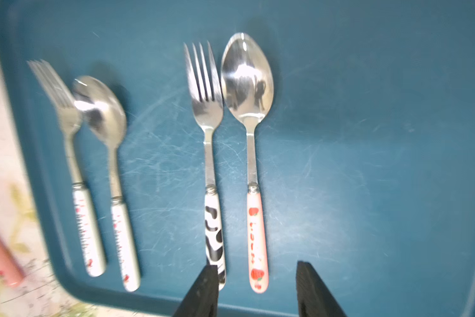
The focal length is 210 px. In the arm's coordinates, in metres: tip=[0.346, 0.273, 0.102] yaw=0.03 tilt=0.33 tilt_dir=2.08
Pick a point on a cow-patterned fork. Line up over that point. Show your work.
Cow-patterned fork: pixel (213, 231)
Where the gripper would land: (272, 203)
Gap right in the image ≈ -0.047 m
Gap up in the image ≈ -0.023 m
Image right, in the arm's axes = (cos(yaw), sin(yaw)) = (cos(0.03), sin(0.03)) = (1.000, 0.030)
Image up, in the arm's axes = (-sin(yaw), cos(yaw)) = (-0.030, 1.000)
Move = gap right × image right + gap up × image up = -0.047 × (1.000, 0.030) + (-0.023) × (-0.030, 1.000) = (-0.046, -0.024) m
New position = tip + move = (0.346, 0.273) + (-0.046, -0.024) = (0.300, 0.249) m
Distance to move = √((-0.046)² + (-0.024)²) = 0.052 m
Lined up to begin with (within 0.02 m)? 0.052 ≥ 0.02, so no
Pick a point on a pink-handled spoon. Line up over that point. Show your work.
Pink-handled spoon: pixel (254, 231)
Where the gripper would land: (272, 203)
Gap right in the image ≈ -0.013 m
Gap up in the image ≈ -0.021 m
Image right, in the arm's axes = (cos(yaw), sin(yaw)) = (cos(0.03), sin(0.03)) = (1.000, 0.030)
Image up, in the arm's axes = (-sin(yaw), cos(yaw)) = (-0.030, 1.000)
Move = gap right × image right + gap up × image up = -0.013 × (1.000, 0.030) + (-0.021) × (-0.030, 1.000) = (-0.012, -0.021) m
New position = tip + move = (0.346, 0.273) + (-0.012, -0.021) = (0.334, 0.252) m
Distance to move = √((-0.012)² + (-0.021)²) = 0.024 m
Lined up to begin with (within 0.02 m)? 0.024 ≥ 0.02, so no
